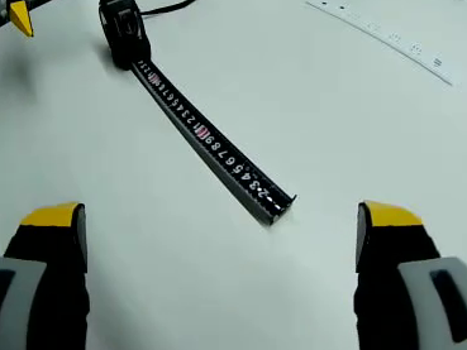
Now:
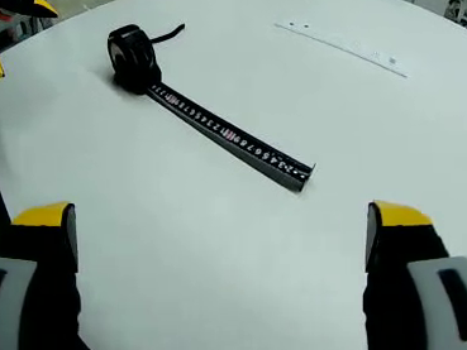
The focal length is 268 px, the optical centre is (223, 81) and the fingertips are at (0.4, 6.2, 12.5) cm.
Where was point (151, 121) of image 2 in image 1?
[126, 102]
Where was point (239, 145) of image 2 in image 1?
[210, 149]
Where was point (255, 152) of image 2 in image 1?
[226, 161]
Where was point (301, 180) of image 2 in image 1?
[274, 212]
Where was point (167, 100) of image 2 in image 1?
[149, 79]
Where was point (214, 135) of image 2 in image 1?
[185, 130]
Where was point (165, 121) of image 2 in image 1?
[140, 104]
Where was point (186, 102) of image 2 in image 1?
[167, 85]
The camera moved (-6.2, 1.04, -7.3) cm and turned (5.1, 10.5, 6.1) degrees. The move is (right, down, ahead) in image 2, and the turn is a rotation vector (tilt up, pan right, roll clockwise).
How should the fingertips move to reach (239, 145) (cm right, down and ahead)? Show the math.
In image 1: (210, 149)
Lens distortion: small
Corrected for the turn = (210, 149) rotated by (-5.1, -10.5, -6.1) degrees = (168, 181)
Parallax in x = 168 − 239 = -71 px
Pixels from centre = 168 − 223 = -55 px
Depth = (focal length × move right − pixels from centre × move ahead) ÷ parallax = (268 × (-6.2) − (-55) × (-7.3)) ÷ (-71) = (-1661.6 − 401.5) ÷ (-71) = -2063.1 ÷ (-71) = 29.1 cm
Right of the camera ≈ 1.8 cm
Down from the camera ≈ 7.2 cm
Offset = (right, down, depth) − fingertips = (1.8, 7.2, 29.1) − (0.4, 6.2, 12.5) = (1.4, 1.0, 16.6) cm
Would closing now pinch that exact spot? no
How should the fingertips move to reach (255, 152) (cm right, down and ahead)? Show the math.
In image 1: (226, 161)
Lens distortion: small
Corrected for the turn = (226, 161) rotated by (-5.1, -10.5, -6.1) degrees = (186, 191)
Parallax in x = 186 − 255 = -69 px
Pixels from centre = 186 − 223 = -37 px
Depth = (focal length × move right − pixels from centre × move ahead) ÷ parallax = (268 × (-6.2) − (-37) × (-7.3)) ÷ (-69) = (-1661.6 − 270.1) ÷ (-69) = -1931.7 ÷ (-69) = 28.0 cm
Right of the camera ≈ 3.4 cm
Down from the camera ≈ 7.7 cm
Offset = (right, down, depth) − fingertips = (3.4, 7.7, 28.0) − (0.4, 6.2, 12.5) = (3.0, 1.5, 15.5) cm
Would closing now pinch that exact spot? no
